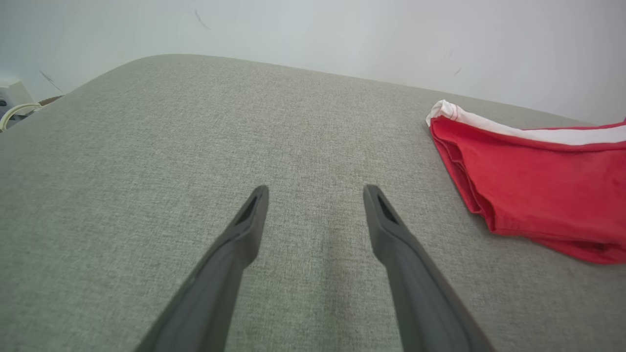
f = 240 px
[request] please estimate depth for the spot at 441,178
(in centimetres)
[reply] It's roughly 20 centimetres from the lens.
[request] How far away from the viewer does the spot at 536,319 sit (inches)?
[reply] Depth: 5 inches.
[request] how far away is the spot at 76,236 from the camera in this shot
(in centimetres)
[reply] 14 centimetres.
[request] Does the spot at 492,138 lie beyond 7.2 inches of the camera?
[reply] Yes
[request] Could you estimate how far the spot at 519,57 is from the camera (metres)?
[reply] Somewhere near 0.50 metres.
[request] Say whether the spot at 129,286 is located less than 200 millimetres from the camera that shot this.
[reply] Yes
